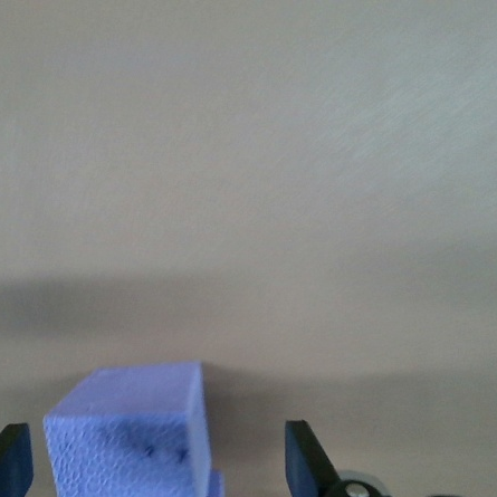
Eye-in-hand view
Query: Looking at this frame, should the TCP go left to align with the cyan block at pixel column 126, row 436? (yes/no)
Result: Yes.
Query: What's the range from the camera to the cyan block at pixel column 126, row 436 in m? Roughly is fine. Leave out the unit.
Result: 0.16
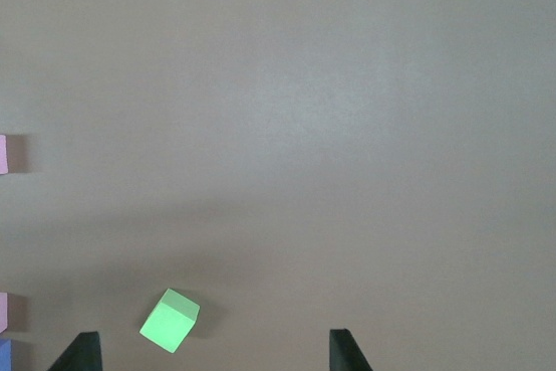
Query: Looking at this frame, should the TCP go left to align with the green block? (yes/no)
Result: Yes.
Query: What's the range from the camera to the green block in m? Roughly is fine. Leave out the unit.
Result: 0.56
